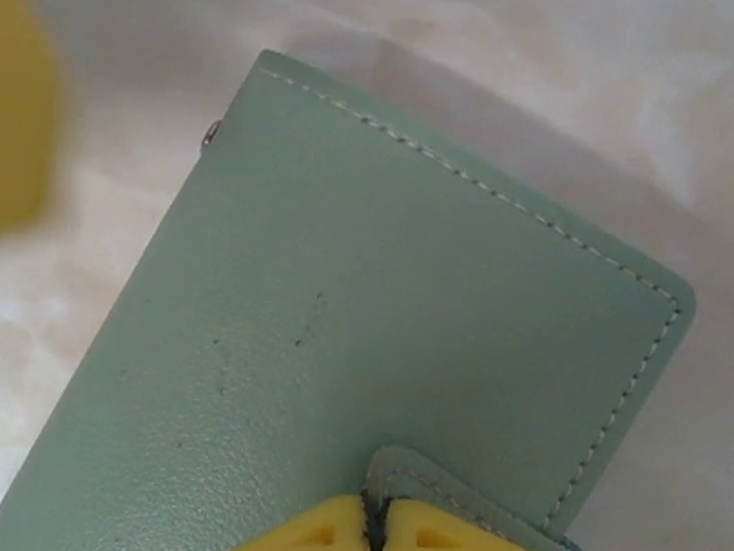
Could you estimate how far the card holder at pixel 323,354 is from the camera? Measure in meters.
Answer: 0.10 meters
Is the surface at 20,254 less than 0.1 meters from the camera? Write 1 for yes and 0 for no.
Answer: 0
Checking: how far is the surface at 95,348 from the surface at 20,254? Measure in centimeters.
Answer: 3 centimeters
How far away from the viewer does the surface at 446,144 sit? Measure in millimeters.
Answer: 106 millimeters
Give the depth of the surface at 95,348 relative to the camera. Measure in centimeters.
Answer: 11 centimeters
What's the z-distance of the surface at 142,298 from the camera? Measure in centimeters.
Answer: 11 centimeters
